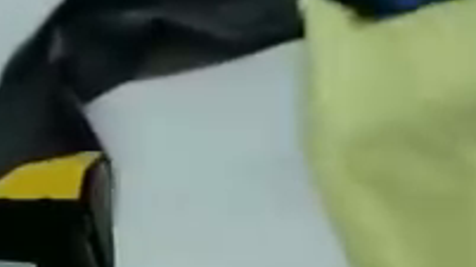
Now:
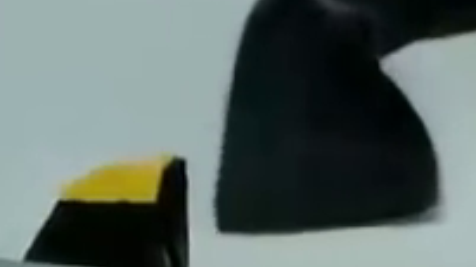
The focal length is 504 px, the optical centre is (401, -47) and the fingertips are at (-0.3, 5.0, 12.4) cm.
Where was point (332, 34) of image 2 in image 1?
[52, 78]
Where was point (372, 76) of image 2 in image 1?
[75, 117]
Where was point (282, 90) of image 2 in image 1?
[19, 130]
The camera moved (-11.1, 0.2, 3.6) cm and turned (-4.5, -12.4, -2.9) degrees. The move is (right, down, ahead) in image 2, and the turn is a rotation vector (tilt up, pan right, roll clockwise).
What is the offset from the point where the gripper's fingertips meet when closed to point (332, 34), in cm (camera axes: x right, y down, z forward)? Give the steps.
Same point in image 1: (52, 78)
Lens distortion: too large to triangulate
Estimated depth ~ 24.2 cm
Right of the camera = (x - centre x) * depth / focal length = (332 - 401) * 24.2 / 504 = -3.3 cm
Down from the camera = (y - centre y) * depth / focal length = (34 - (-47)) * 24.2 / 504 = 3.9 cm
From the fingertips = (right, down, depth) - fingertips = (-3.3, 3.9, 24.2) - (-0.3, 5.0, 12.4) = (-3.0, -1.1, 11.8) cm
Between the fingers? no
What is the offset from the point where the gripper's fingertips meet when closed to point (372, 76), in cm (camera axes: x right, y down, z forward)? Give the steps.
Same point in image 1: (75, 117)
Lens distortion: too large to triangulate
Estimated depth ~ 22.0 cm
Right of the camera = (x - centre x) * depth / focal length = (372 - 401) * 22.0 / 504 = -1.3 cm
Down from the camera = (y - centre y) * depth / focal length = (76 - (-47)) * 22.0 / 504 = 5.4 cm
From the fingertips = (right, down, depth) - fingertips = (-1.3, 5.4, 22.0) - (-0.3, 5.0, 12.4) = (-1.0, 0.4, 9.6) cm
Between the fingers? no
